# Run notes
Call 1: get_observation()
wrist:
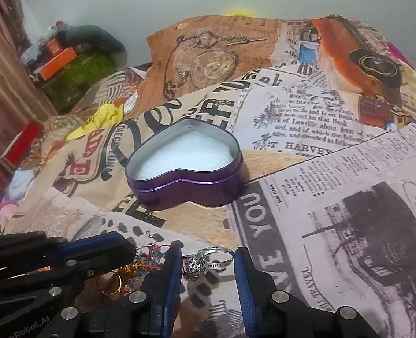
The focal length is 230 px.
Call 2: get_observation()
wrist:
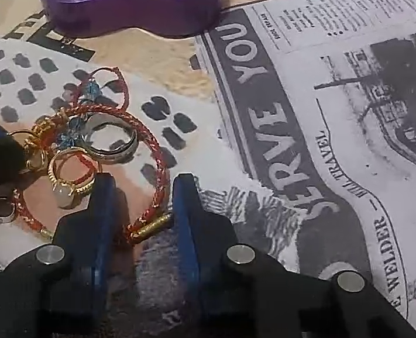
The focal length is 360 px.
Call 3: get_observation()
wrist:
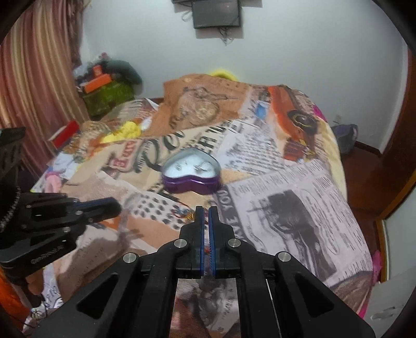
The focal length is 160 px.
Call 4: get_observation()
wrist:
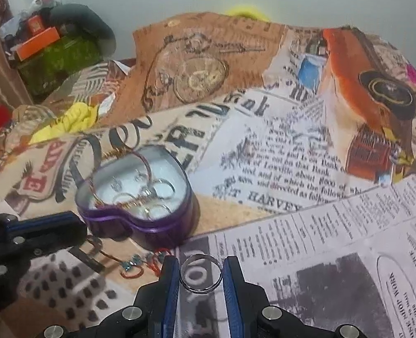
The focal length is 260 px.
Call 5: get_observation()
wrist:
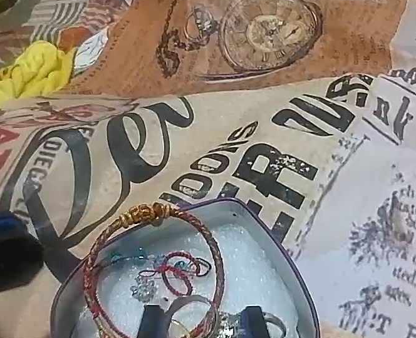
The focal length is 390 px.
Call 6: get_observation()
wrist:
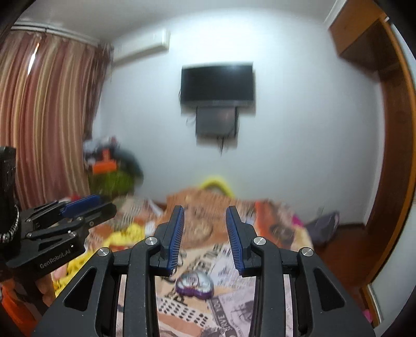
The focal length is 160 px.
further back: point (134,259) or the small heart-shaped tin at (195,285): the small heart-shaped tin at (195,285)
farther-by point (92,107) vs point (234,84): 36cm
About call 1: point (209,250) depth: 15cm
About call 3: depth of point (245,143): 36cm
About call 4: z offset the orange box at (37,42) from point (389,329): 102cm
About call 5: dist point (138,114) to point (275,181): 12cm
